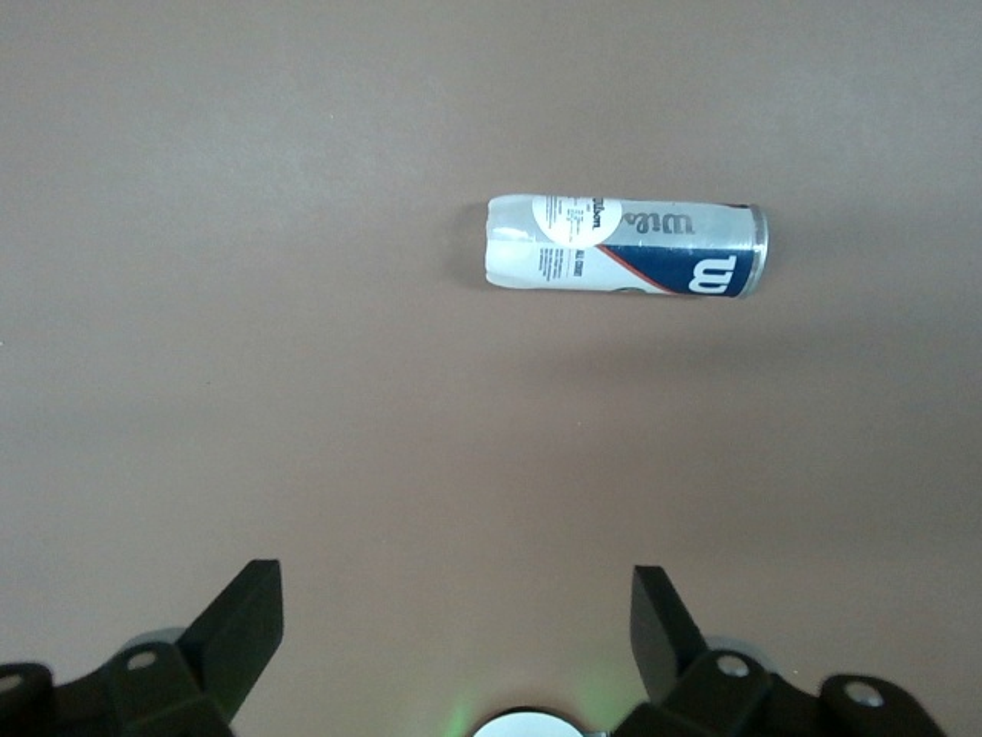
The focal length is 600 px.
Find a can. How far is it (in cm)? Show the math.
Pixel: (550, 241)
Edges: (487, 239), (766, 251)
Size in pixels = sqrt((766 - 487)**2 + (251 - 239)**2) = 279 px
Physical size ~ 21.3 cm
Distance from the camera = focal length * physical size / size in pixels = 600 * 21.3 / 279 = 45.8 cm
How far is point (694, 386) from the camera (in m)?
0.561
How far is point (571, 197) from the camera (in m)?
0.471
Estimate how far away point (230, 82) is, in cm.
49.3
